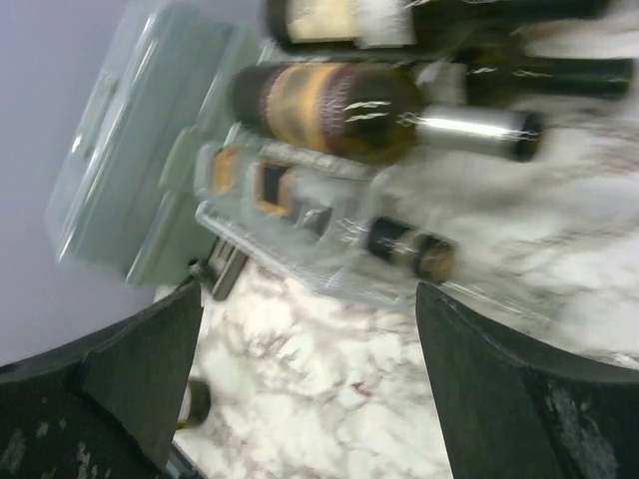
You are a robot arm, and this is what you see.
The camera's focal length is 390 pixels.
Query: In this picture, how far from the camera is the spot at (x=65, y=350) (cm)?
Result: around 8.7 cm
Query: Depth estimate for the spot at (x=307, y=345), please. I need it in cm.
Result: around 47.4 cm
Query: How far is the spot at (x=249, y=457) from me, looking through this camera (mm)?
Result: around 493 mm
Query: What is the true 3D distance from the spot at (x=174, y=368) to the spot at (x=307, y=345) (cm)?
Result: around 36.5 cm
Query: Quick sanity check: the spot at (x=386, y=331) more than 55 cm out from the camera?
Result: no
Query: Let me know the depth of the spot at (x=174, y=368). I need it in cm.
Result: around 12.1 cm
